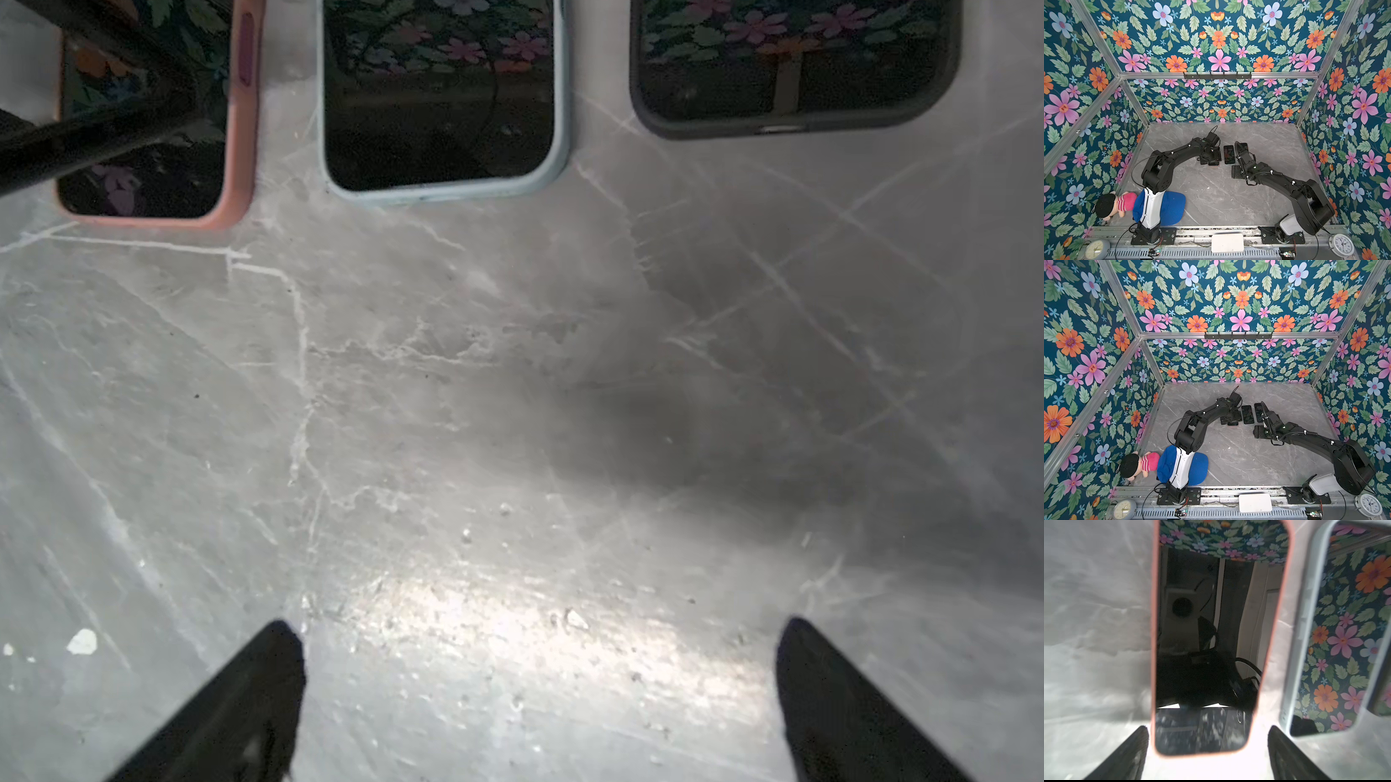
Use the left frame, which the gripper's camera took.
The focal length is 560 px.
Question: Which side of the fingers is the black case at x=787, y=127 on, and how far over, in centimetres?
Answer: 6 centimetres to the right

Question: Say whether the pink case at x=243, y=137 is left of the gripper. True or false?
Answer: true

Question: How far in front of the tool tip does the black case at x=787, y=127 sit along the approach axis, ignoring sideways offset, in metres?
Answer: ~0.08 metres

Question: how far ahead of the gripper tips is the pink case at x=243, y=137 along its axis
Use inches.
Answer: ~5 inches

